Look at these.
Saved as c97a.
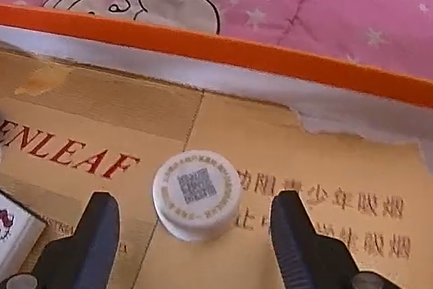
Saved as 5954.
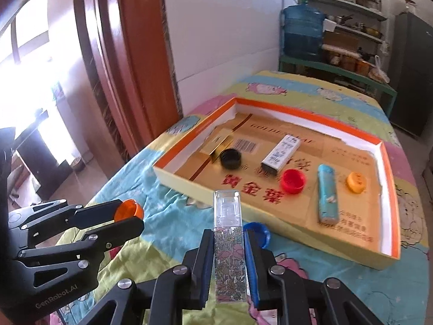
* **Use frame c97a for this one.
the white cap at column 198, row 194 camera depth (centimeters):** 13.5
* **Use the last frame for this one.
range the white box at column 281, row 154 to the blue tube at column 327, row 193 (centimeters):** 8.1
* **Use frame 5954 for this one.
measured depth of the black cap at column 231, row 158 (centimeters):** 24.2
